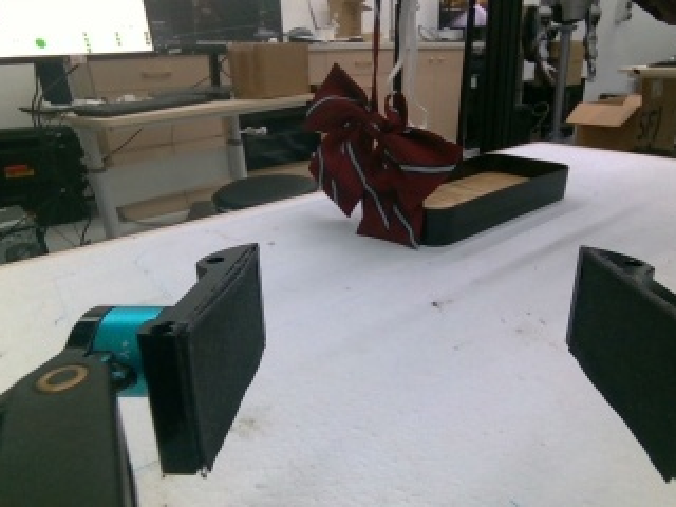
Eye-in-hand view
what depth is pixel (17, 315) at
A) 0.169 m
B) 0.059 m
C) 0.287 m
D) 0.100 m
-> C) 0.287 m
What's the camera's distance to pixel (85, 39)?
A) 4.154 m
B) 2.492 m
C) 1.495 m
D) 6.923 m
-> C) 1.495 m
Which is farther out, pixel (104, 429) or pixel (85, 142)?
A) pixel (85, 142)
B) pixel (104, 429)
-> A) pixel (85, 142)
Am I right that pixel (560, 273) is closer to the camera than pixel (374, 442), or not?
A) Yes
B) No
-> B) No
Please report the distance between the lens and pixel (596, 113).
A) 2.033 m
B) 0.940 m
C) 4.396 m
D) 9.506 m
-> A) 2.033 m
